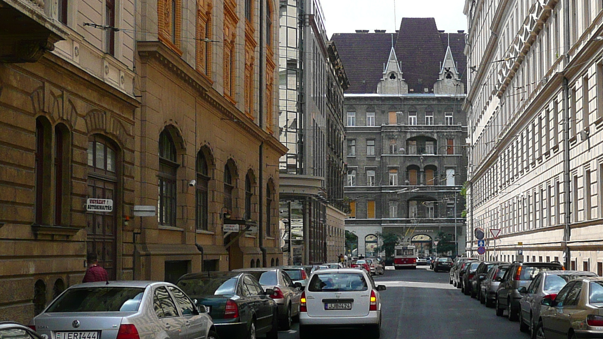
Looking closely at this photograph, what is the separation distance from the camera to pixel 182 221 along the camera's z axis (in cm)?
3068

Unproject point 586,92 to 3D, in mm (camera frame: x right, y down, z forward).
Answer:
(11192, -3031, 34848)

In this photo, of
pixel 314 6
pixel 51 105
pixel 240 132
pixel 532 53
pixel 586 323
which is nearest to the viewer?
pixel 586 323

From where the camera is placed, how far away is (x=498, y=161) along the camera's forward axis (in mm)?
66945

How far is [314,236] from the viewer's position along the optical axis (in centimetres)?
7200

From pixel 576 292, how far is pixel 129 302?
6.91m

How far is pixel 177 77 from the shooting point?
1176 inches

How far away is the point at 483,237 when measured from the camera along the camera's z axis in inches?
2400

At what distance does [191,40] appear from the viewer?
31600 millimetres

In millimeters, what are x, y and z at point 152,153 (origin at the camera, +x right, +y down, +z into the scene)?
(-4224, -450, 27062)

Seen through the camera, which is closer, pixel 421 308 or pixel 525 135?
pixel 421 308

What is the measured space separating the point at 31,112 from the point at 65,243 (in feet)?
11.4

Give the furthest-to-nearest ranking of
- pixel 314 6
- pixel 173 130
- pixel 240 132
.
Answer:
pixel 314 6 > pixel 240 132 > pixel 173 130

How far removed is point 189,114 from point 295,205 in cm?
3791

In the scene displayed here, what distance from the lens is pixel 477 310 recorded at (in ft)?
96.2

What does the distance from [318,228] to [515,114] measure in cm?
2361

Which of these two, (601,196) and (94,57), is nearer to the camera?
(94,57)

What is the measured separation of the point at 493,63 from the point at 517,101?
15578mm

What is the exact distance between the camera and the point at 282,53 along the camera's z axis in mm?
65566

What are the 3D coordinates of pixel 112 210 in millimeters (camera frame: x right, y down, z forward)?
(-4660, 1036, 23598)

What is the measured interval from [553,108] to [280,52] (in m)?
27.4

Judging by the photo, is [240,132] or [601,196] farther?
[240,132]

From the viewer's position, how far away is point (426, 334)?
20.2m
